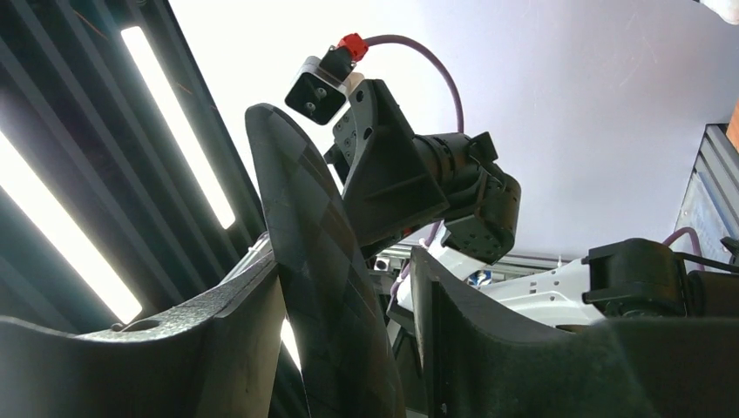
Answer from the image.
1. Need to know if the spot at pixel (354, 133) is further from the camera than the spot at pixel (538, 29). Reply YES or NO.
NO
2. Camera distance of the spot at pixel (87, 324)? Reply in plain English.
Roughly 2.027 m.
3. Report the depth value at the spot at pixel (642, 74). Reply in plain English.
0.531 m or so.
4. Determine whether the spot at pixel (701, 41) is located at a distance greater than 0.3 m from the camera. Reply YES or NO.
YES
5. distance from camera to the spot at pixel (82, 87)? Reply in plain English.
About 2.007 m.
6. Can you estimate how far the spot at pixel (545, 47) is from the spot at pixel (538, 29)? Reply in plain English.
About 0.029 m, straight-line.
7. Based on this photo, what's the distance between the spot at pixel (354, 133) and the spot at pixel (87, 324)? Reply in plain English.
Straight line: 2.416 m.
